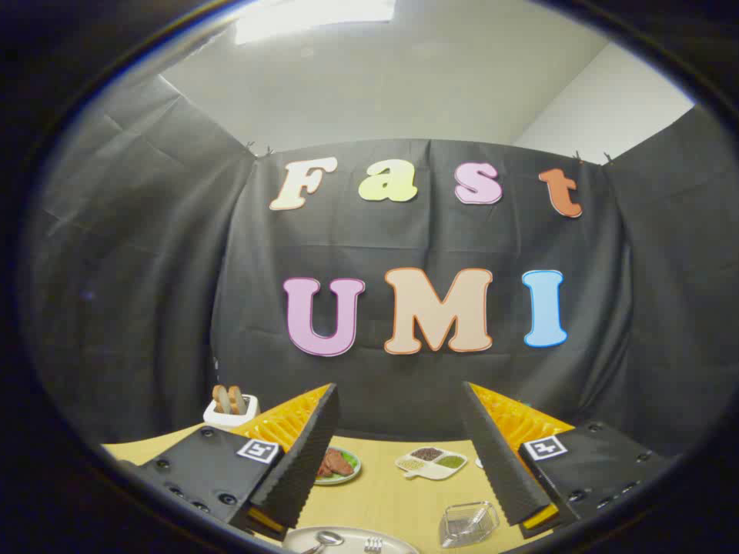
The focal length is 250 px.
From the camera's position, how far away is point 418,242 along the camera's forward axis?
832 millimetres

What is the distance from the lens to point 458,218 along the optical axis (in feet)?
2.73

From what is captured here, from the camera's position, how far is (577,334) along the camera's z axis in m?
0.61

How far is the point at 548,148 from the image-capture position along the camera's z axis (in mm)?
1345

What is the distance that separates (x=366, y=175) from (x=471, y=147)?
49.1 centimetres

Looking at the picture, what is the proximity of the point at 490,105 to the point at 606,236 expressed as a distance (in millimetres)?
1827

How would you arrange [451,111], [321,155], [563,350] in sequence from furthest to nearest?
1. [451,111]
2. [321,155]
3. [563,350]

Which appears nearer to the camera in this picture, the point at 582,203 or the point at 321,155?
the point at 582,203

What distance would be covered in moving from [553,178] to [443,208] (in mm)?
538

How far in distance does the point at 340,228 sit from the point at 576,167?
3.673 feet

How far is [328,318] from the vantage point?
0.82 meters

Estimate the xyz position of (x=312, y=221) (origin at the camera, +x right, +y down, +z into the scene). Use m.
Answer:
(-0.223, -0.244, 0.944)

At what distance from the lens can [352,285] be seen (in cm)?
82.9

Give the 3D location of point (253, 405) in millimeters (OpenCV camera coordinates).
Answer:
(-313, 369, 520)

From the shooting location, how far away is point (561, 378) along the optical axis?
0.58 metres

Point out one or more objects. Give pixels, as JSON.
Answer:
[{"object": "grey plate", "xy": [396, 546]}, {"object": "wire cutlery holder", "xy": [469, 523]}, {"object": "spoon", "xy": [329, 538]}]

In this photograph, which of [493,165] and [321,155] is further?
[321,155]

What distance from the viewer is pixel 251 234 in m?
0.98
